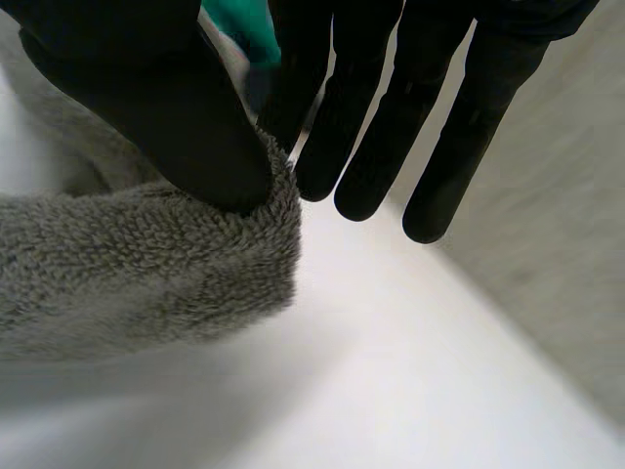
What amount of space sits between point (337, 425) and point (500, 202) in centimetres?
50.9

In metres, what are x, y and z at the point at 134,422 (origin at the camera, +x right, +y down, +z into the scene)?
(-0.086, 0.094, 0.187)

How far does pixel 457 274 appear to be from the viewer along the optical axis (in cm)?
67.3

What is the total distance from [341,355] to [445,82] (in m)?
0.55

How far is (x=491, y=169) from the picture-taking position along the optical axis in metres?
0.64

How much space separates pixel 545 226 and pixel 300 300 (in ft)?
1.52

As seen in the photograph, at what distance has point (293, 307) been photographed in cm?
32.3

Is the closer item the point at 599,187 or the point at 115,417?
the point at 115,417

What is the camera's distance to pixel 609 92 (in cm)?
54.2

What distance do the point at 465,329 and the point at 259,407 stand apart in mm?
360

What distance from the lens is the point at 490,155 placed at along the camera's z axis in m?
0.63

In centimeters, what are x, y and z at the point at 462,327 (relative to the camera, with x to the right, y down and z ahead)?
(20.1, 12.6, 50.3)

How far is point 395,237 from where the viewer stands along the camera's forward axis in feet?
2.01

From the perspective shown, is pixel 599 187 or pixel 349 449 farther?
pixel 599 187

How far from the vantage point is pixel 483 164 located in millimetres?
641

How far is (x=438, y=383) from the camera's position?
14.45 inches

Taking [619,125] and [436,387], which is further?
[619,125]
